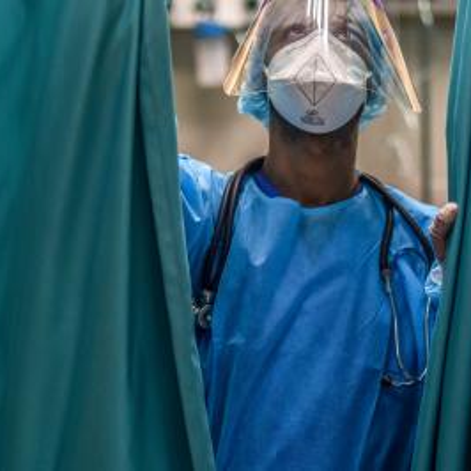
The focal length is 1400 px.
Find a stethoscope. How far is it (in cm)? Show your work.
Location: (385, 270)
Endpoints: (213, 236), (429, 301)
Size in the image = sqrt((429 - 213)**2 + (301 - 236)**2) = 226 px
Actual size ~ 30.4 cm
Distance = focal length * actual size / size in the image = 1400 * 30.4 / 226 = 188.3 cm
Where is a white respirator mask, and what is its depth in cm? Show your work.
Location: (317, 84)
Endpoints: (266, 73), (365, 94)
Size in the image = sqrt((365 - 266)**2 + (94 - 73)**2) = 101 px
Actual size ~ 13.7 cm
Distance = focal length * actual size / size in the image = 1400 * 13.7 / 101 = 189.9 cm
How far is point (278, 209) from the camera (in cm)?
197.4
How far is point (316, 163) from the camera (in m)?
1.991
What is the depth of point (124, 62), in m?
1.543
